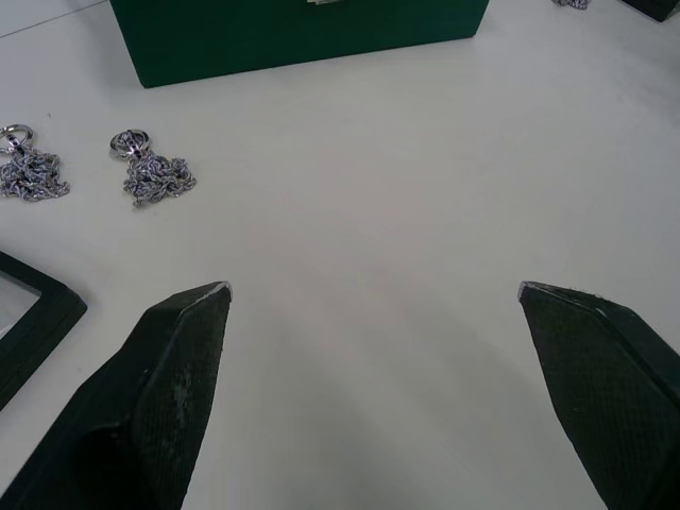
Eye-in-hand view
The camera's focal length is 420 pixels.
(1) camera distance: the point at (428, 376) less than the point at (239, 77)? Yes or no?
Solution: yes
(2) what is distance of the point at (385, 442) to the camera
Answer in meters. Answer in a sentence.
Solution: The point at (385, 442) sits 0.149 meters from the camera.
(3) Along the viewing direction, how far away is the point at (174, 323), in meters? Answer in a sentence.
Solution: The point at (174, 323) sits 0.071 meters from the camera.
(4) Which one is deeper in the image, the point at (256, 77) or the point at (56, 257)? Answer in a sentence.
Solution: Of the point at (56, 257) and the point at (256, 77), the more remote from the camera is the point at (256, 77).
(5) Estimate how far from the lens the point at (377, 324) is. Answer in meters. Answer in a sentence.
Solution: Looking through the camera, the point at (377, 324) is about 0.178 meters away.
